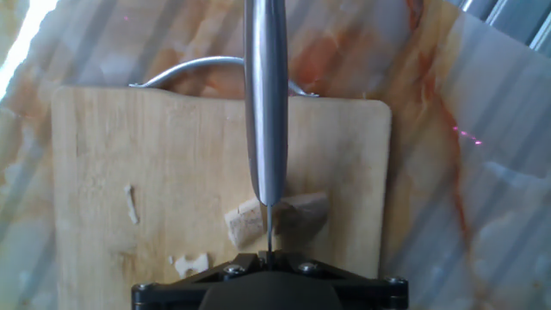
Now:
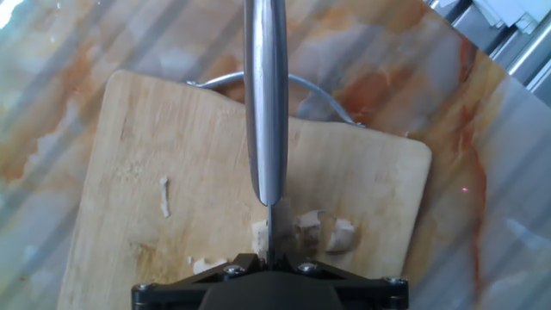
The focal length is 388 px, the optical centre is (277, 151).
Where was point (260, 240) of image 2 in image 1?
[234, 229]
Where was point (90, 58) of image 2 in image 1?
[33, 80]
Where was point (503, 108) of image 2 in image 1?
[462, 48]
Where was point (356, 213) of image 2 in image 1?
[325, 186]
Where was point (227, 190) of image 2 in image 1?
[192, 186]
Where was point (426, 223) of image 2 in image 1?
[402, 181]
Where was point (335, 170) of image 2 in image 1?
[296, 147]
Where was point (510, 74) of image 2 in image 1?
[464, 10]
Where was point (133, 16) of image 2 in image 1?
[64, 30]
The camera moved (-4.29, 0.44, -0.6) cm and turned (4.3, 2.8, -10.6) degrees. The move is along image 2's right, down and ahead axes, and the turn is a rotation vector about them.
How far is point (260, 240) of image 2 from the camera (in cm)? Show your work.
Same point in image 1: (234, 229)
Lens distortion: small
With the camera's turn undone = (234, 229) rotated by (-4.3, -2.8, 10.6) degrees = (197, 249)
Shift in x = 197 − 260 = -63 px
Pixels from centre = 197 − 277 = -80 px
Depth = (focal length × move right − pixels from centre × move ahead) / shift = (388 × (-4.29) − (-80) × (-0.6)) / (-63) = (-1664.52 − 48) / (-63) = -1712.52 / (-63) = 27.2 cm
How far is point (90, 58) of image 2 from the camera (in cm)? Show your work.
Same point in image 1: (33, 80)
Lens distortion: small
With the camera's turn undone = (33, 80) rotated by (-4.3, -2.8, 10.6) degrees = (25, 62)
Shift in x = 25 − 90 = -65 px
Pixels from centre = 25 − 277 = -252 px
Depth = (focal length × move right − pixels from centre × move ahead) / shift = (388 × (-4.29) − (-252) × (-0.6)) / (-65) = (-1664.52 − 151.2) / (-65) = -1815.72 / (-65) = 27.9 cm
